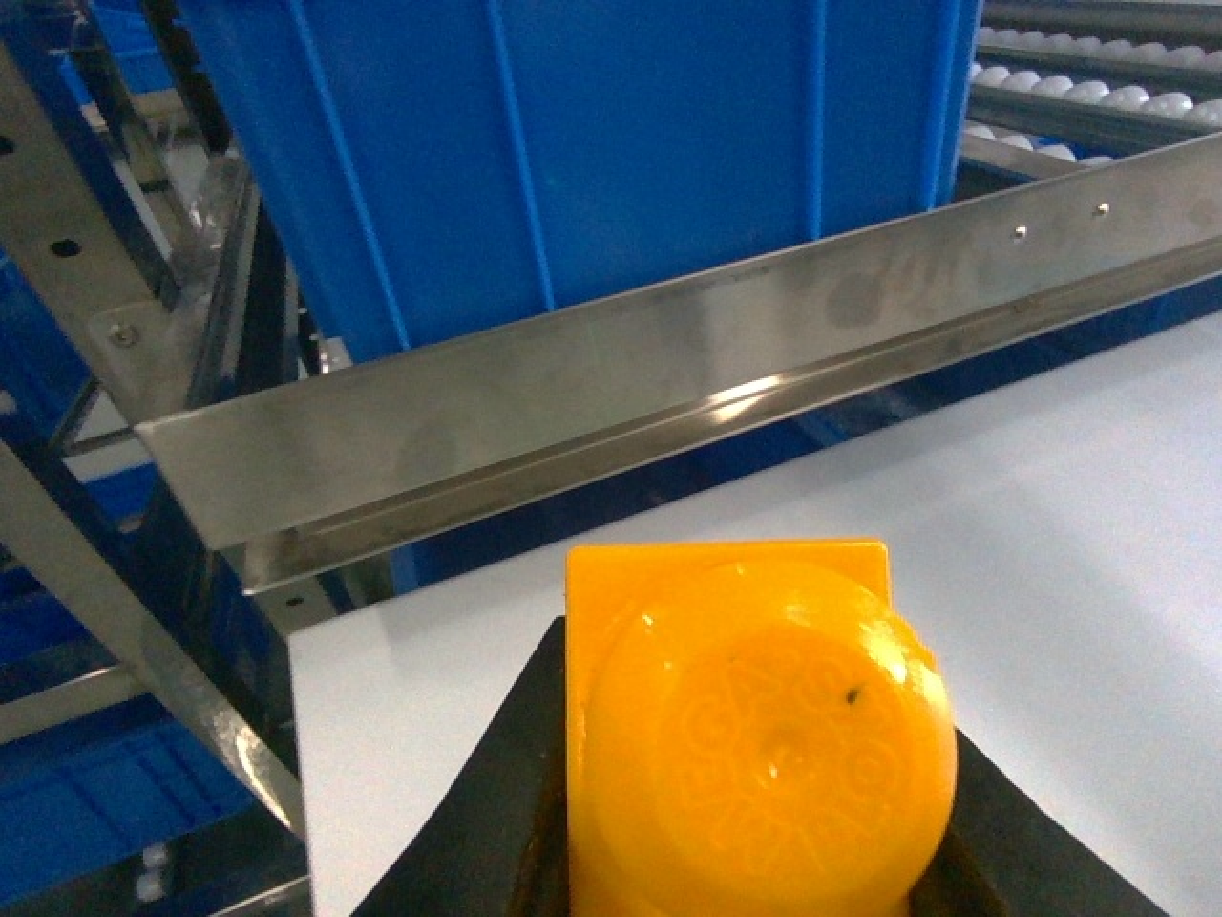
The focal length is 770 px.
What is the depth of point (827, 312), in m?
0.390
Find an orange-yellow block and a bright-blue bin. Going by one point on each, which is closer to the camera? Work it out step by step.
Orange-yellow block: pixel (755, 736), depth ≈ 6.3 cm
Bright-blue bin: pixel (573, 136), depth ≈ 30.7 cm
Comparison: 6.3 < 30.7
Answer: orange-yellow block
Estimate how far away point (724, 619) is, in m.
0.066
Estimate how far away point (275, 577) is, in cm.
36.7
